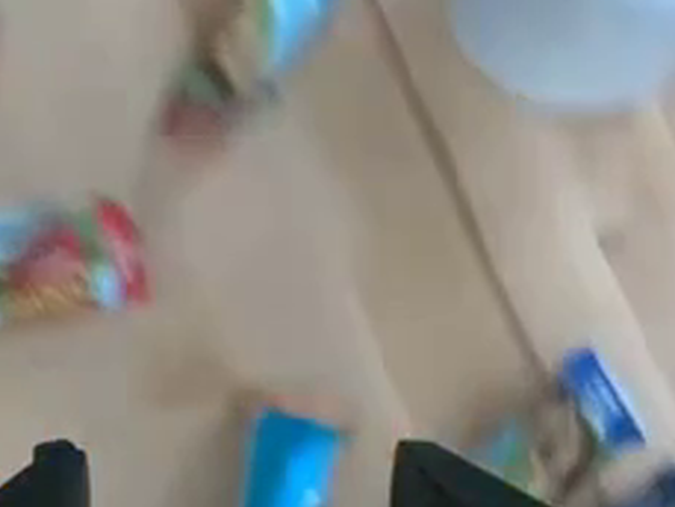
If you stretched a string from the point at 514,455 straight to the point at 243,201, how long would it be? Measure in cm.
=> 13 cm
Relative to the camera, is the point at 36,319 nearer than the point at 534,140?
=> yes
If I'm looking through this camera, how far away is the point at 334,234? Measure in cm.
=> 35 cm
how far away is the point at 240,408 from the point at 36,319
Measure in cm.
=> 8 cm
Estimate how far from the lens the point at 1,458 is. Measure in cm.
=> 30 cm
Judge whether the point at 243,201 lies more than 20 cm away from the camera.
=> yes
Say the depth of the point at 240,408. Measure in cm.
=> 32 cm
